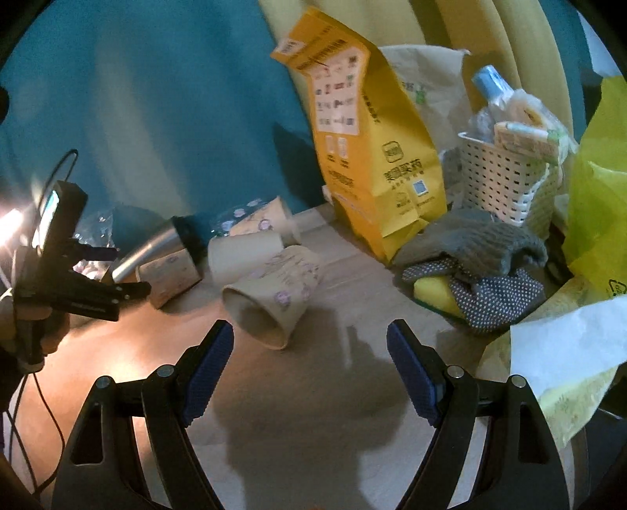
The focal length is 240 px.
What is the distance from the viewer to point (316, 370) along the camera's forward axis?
17.8 cm

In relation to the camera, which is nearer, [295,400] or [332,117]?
[295,400]

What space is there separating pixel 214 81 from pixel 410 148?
1.027 feet

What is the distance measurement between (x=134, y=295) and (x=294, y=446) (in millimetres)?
215

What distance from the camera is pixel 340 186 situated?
27.0 cm

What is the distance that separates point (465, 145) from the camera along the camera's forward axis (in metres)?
0.197

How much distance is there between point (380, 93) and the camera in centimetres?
15.9

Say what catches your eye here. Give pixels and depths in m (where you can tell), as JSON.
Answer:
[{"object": "yellow plastic bag", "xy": [600, 196]}, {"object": "yellow paper bag", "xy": [368, 149], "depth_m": 0.186}, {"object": "fallen cup", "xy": [274, 298], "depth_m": 0.178}, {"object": "white basket", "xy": [506, 181], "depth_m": 0.158}]

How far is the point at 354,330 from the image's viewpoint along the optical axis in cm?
20.1

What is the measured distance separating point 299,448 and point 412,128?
274mm

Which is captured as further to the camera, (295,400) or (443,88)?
(443,88)

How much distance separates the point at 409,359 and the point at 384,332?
0.108m

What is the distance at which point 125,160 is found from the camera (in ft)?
0.994

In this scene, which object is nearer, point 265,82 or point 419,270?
point 419,270

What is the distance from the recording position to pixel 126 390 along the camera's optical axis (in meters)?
0.058

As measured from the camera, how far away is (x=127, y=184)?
1.081 feet

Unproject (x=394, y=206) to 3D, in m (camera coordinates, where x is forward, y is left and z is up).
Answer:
(0.216, -0.077, 0.048)

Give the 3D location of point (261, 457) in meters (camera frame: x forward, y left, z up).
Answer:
(0.126, 0.036, -0.142)
